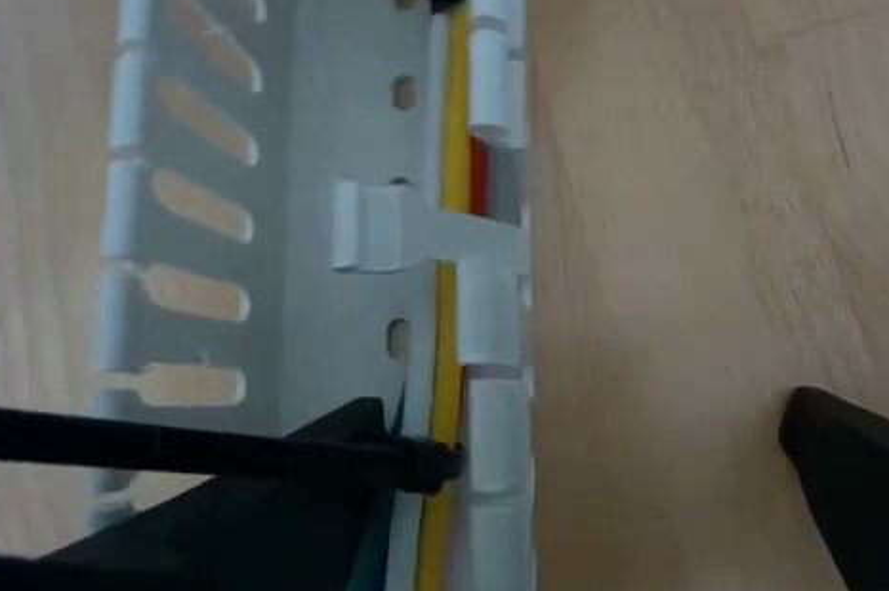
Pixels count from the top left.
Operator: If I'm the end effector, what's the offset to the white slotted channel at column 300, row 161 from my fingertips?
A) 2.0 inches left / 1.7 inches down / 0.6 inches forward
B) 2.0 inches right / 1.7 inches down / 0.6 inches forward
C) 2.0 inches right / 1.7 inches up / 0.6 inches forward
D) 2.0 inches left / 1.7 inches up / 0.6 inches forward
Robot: D)
